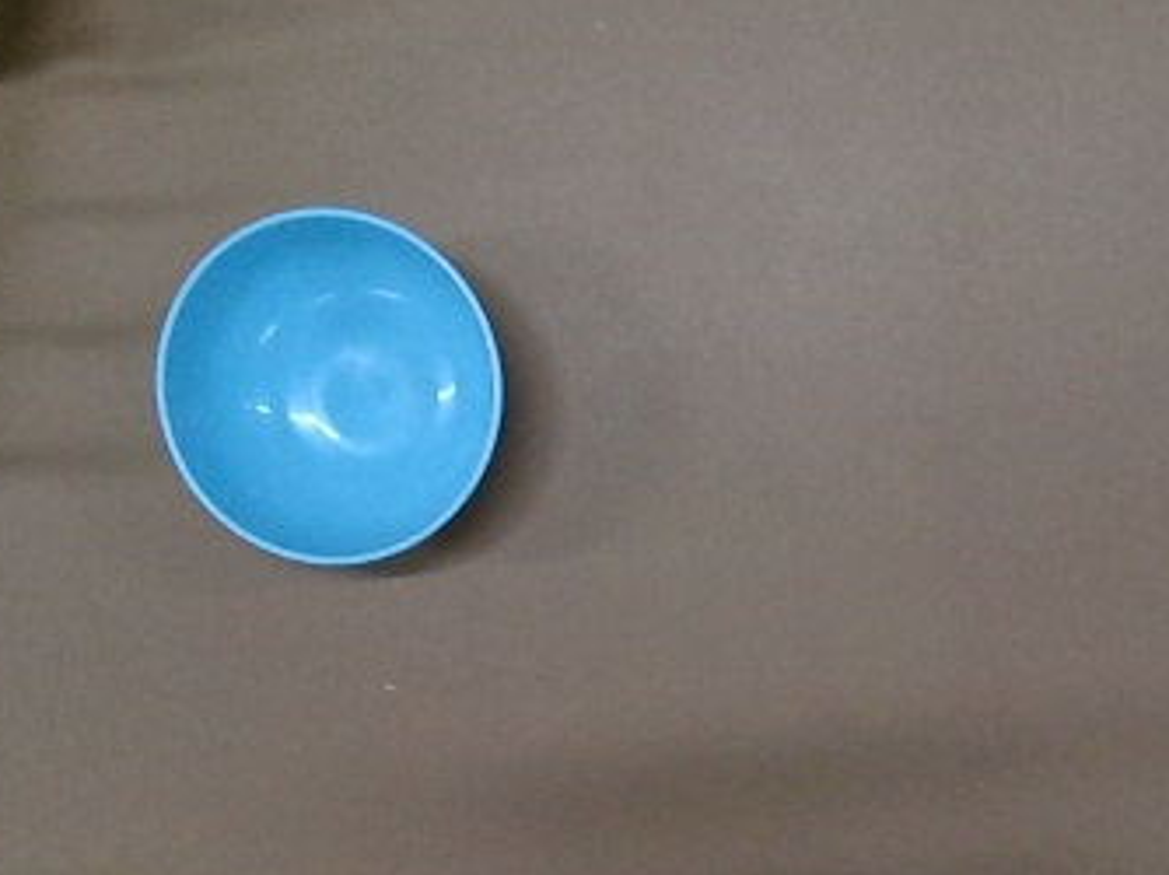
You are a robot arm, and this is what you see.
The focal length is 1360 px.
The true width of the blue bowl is 132 mm.
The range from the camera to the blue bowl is 554 mm.
